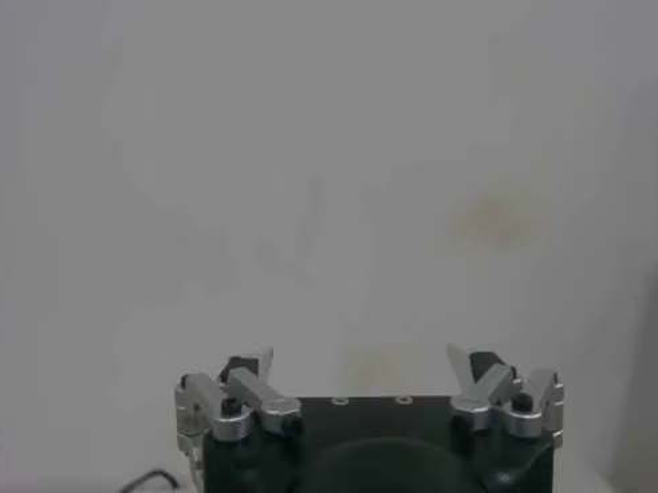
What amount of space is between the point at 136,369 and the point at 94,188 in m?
0.226

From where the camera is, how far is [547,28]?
476 millimetres

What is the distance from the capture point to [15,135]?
54.0 centimetres

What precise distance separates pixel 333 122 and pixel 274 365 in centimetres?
29.4

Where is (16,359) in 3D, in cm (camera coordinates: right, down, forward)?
(-40.7, 14.8, 57.8)

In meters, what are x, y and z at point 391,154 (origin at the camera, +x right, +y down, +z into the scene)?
(0.071, -0.104, 0.500)

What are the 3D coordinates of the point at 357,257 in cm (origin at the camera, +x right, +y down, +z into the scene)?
(3.3, 1.3, 51.5)

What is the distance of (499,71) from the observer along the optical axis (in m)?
0.483

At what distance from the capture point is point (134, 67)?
51.4 cm

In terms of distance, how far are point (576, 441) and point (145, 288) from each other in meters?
0.560

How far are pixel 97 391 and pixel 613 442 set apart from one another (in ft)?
2.119

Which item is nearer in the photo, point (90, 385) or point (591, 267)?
point (591, 267)

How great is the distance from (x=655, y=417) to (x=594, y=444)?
79 mm

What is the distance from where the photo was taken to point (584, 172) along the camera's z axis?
49.0 centimetres

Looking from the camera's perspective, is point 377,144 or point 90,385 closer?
point 377,144

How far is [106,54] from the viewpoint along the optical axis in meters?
0.516

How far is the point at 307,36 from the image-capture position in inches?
19.43

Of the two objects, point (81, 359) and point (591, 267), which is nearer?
point (591, 267)

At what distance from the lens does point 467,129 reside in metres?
0.492

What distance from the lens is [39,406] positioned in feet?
1.915

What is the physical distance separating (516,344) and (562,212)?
163 millimetres
